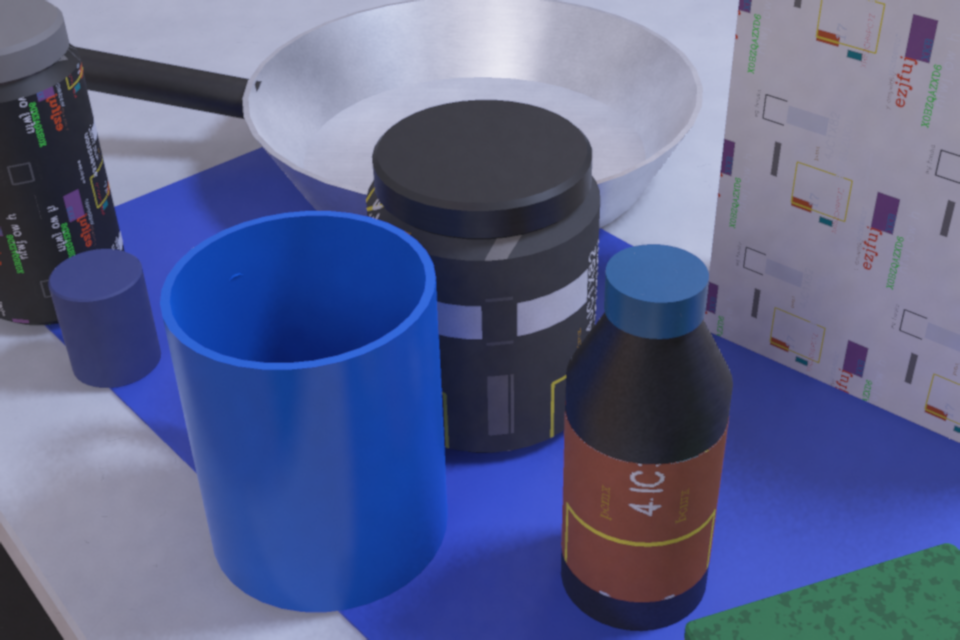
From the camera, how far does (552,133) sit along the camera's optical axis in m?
0.459

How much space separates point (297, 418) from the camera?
37.6 centimetres

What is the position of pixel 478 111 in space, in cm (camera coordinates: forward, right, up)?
(47.5, -0.1, 8.0)

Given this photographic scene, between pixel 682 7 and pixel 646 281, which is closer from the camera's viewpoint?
pixel 646 281

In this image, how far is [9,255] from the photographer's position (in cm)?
53.5

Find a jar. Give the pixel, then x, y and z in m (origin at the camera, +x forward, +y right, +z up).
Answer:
(497,257), at (0.429, 0.006, 0.022)

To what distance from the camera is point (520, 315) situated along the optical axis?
44.6 cm

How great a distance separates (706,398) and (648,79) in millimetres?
363

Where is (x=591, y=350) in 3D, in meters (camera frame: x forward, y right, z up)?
(0.375, 0.034, -0.009)

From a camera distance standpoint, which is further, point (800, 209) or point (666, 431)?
point (800, 209)

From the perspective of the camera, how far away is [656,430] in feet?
1.199

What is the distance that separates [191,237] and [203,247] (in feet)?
0.696

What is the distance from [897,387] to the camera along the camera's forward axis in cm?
49.7

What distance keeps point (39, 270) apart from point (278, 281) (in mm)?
154

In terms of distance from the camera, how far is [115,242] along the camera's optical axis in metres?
0.569

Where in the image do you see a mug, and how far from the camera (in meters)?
(317, 434), 0.380 meters

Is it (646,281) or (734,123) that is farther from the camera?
(734,123)

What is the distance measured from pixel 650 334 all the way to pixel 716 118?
387mm

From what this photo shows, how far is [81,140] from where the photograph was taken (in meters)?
0.529
